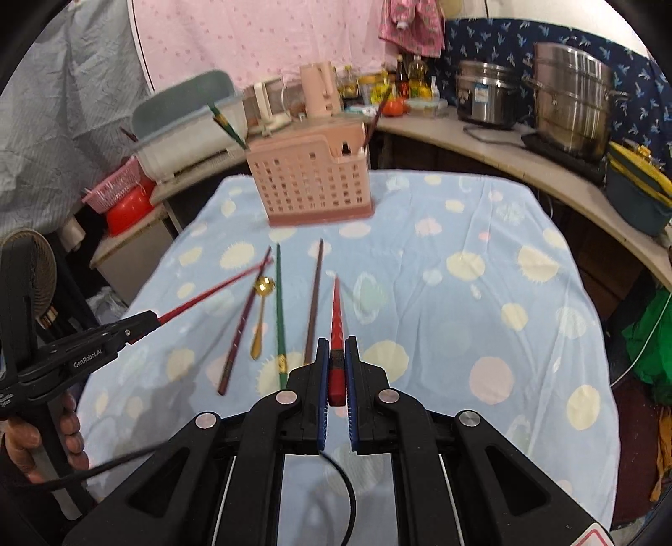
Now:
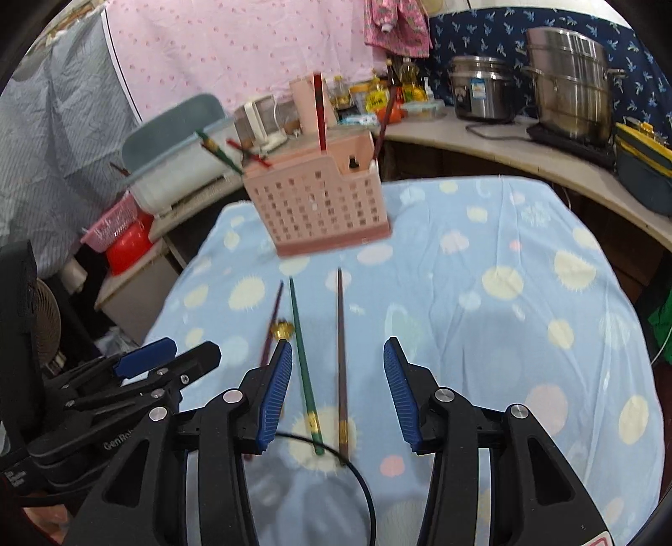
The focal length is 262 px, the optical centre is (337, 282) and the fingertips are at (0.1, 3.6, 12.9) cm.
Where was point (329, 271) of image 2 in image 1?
[313, 241]
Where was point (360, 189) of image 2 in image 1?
[348, 172]
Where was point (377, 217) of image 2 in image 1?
[361, 198]
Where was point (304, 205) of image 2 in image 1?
[297, 181]
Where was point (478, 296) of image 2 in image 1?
[440, 274]
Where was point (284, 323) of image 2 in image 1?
[267, 281]
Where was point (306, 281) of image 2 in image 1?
[291, 248]
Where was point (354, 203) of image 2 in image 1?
[342, 184]
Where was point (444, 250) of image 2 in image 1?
[417, 233]
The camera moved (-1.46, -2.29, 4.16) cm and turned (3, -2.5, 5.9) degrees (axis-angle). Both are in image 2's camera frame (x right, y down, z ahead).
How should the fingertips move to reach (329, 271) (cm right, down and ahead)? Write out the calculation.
Match in image 1: (313, 241)
Lens distortion: small
Without the rotation = (313, 241) rotated by (-3, 2.5, -5.9) degrees = (321, 257)
Disparity in y = 257 − 271 = -14 px
Pixels from centre = 257 − 282 = -25 px
Depth = (focal length × move down − pixels from centre × move ahead) / disparity = (262 × (-2.29) − (-25) × 4.16) / (-14) = (-599.98 − (-104)) / (-14) = -495.98 / (-14) = 35.4 cm
Right of the camera = (x − centre x) × depth / focal length = (329 − 337) × 35.4 / 262 = -1.1 cm
Down from the camera = (y − centre y) × depth / focal length = (271 − 282) × 35.4 / 262 = -1.5 cm
Offset = (right, down, depth) − fingertips = (-1.1, -1.5, 35.4) − (0.1, 3.6, 12.9) = (-1.2, -5.1, 22.5) cm
If I closed now, would that point be between the fingertips? no
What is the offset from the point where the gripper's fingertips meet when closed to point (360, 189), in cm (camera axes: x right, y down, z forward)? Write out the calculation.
Match in image 1: (348, 172)
Lens distortion: too large to triangulate
Depth by eye ≈ 32.4 cm
Right of the camera ≈ 3.0 cm
Down from the camera ≈ -12.1 cm
Offset = (right, down, depth) − fingertips = (3.0, -12.1, 32.4) − (0.1, 3.6, 12.9) = (2.9, -15.7, 19.5) cm
If I closed now, would that point be between the fingertips? no
